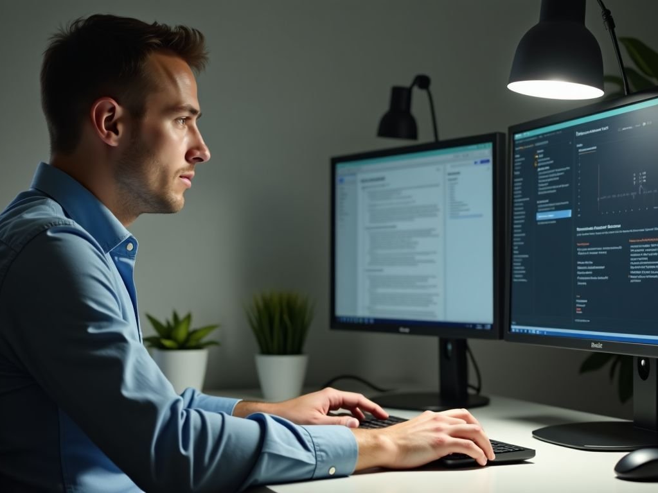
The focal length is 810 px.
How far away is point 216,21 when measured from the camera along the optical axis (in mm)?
2038

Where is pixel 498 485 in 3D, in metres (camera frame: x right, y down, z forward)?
(0.20, 0.29, 0.97)

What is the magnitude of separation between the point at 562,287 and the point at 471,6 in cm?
121

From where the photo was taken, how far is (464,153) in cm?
165

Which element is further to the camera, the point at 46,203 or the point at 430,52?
the point at 430,52

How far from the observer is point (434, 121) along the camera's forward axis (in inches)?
80.8

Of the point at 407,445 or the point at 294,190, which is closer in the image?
the point at 407,445

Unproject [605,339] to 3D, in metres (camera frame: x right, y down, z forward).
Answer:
(0.43, 0.14, 1.26)

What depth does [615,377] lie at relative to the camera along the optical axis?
8.17 feet

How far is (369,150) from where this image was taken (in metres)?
2.19

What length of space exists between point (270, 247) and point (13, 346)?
47.2 inches

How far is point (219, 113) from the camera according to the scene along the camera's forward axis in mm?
2041

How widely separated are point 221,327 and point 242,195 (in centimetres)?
34

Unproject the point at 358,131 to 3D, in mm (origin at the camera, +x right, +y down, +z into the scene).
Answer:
(81, -313, 2204)

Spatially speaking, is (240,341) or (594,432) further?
(240,341)

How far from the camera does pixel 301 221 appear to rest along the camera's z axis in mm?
2140

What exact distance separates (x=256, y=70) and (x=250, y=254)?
47cm

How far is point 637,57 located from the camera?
2.34 metres

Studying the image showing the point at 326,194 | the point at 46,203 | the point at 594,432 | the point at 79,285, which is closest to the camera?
the point at 79,285

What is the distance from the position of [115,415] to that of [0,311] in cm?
19

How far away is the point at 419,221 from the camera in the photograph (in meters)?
1.75

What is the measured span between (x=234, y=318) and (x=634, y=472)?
1226 millimetres

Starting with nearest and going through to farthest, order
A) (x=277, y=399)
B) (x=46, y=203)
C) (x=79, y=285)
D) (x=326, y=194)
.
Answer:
(x=79, y=285) < (x=46, y=203) < (x=277, y=399) < (x=326, y=194)
